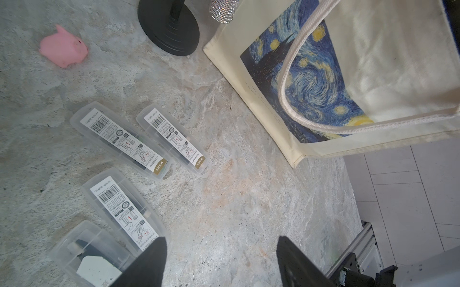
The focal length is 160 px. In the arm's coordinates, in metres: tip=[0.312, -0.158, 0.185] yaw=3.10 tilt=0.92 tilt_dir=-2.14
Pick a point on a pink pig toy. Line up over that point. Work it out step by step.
Pink pig toy: pixel (63, 47)
Spot straight below the gripper: (160, 219)
Offset right in the image ≈ -0.135 m
Offset up in the image ≈ 0.191 m
Image right, in the arm's axes = (cos(yaw), sin(yaw)) = (cos(3.10), sin(3.10)) = (-0.999, 0.042)
Image up, in the arm's axes = (-sin(yaw), cos(yaw)) = (-0.042, -0.999)
Move = offset right × image right + offset up × image up = -0.135 × (-0.999, 0.042) + 0.191 × (-0.042, -0.999) = (0.127, -0.196) m
New position = tip + move = (0.312, -0.158) + (0.127, -0.196) = (0.439, -0.354) m
Distance to move = √(0.127² + (-0.196)²) = 0.234 m
Lined up already (within 0.02 m)? 0.234 ≥ 0.02, so no
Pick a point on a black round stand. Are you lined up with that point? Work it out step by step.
Black round stand: pixel (166, 19)
Spot straight below the gripper: (160, 219)
Offset right in the image ≈ -0.025 m, ignoring height (the point only appears right of the landing spot because of the viewpoint)
Offset up in the image ≈ 0.316 m
Image right, in the arm's axes = (cos(yaw), sin(yaw)) = (cos(3.10), sin(3.10)) = (-0.999, 0.042)
Image up, in the arm's axes = (-sin(yaw), cos(yaw)) = (-0.042, -0.999)
Move = offset right × image right + offset up × image up = -0.025 × (-0.999, 0.042) + 0.316 × (-0.042, -0.999) = (0.012, -0.317) m
New position = tip + move = (0.312, -0.158) + (0.012, -0.317) = (0.324, -0.475) m
Distance to move = √(0.012² + (-0.317)²) = 0.317 m
Lined up (within 0.02 m)? 0.317 ≥ 0.02, so no
